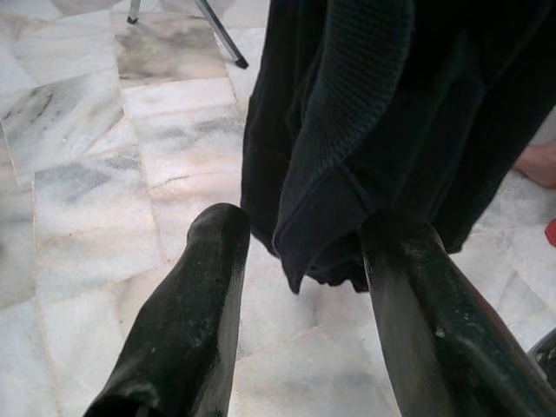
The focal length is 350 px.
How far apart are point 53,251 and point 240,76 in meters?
0.630

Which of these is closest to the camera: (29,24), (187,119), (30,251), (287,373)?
(287,373)

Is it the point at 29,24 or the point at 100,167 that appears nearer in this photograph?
the point at 100,167

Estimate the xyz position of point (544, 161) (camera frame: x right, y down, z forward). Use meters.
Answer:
(0.602, -0.115, 0.763)

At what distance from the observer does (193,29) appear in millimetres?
1039

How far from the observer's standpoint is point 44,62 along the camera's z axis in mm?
981

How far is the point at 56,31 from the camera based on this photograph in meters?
1.040

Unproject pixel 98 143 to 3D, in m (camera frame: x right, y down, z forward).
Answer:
(-0.436, -0.170, 0.859)

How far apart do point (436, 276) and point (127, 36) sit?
1202 mm

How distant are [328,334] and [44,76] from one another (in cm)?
100.2

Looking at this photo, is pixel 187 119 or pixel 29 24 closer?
pixel 187 119

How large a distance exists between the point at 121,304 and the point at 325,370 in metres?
0.418

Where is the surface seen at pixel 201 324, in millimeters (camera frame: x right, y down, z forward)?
(-12, 18, 57)

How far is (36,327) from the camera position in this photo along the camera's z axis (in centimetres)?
67.7

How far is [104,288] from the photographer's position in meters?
0.707

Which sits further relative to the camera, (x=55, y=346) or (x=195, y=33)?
(x=195, y=33)

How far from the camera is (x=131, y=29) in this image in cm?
104.4

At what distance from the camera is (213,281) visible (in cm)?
6.3

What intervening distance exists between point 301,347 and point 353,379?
0.352ft

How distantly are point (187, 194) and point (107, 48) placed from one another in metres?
0.562

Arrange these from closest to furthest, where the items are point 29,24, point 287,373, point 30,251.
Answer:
point 287,373
point 30,251
point 29,24

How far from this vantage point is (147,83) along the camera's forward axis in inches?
37.05

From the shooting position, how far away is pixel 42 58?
988 millimetres
